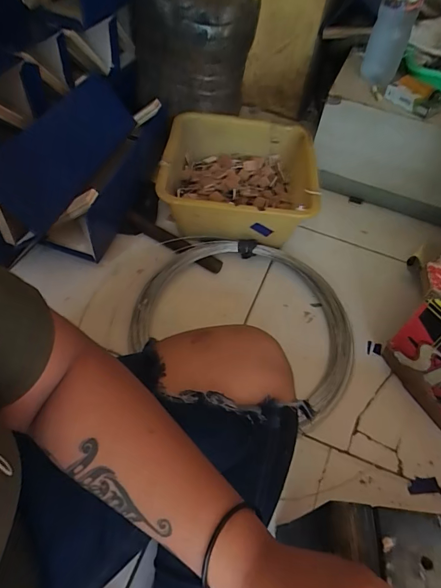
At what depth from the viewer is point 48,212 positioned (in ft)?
2.145

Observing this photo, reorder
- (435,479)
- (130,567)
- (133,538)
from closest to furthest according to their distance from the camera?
(133,538)
(130,567)
(435,479)

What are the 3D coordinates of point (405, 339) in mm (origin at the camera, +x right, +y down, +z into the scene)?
(259, 64, 533)

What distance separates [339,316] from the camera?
63.5 centimetres

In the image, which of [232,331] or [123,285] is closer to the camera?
[232,331]

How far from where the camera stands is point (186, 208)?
1.996 feet

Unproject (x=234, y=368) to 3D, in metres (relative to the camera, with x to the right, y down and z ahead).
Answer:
(0.014, 0.077, 0.394)

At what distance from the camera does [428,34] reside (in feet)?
2.496

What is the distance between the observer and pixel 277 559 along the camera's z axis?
9.56 inches

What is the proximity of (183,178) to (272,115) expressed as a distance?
409mm

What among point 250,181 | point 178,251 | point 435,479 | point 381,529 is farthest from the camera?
point 250,181

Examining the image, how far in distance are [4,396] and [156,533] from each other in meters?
0.131

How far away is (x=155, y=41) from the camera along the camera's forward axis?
0.639 metres

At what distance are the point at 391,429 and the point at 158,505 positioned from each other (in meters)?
0.410

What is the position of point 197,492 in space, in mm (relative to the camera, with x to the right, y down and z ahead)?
(-15, 132, 253)

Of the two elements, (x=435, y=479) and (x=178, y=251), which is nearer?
(x=435, y=479)

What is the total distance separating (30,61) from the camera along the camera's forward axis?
57.8 centimetres

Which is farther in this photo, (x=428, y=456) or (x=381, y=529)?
(x=428, y=456)

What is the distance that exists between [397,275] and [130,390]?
24.68 inches

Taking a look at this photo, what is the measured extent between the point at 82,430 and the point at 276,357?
0.763 feet

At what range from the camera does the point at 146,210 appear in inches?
27.42

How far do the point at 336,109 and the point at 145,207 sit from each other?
0.390 m

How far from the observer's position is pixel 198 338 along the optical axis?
43.4 cm
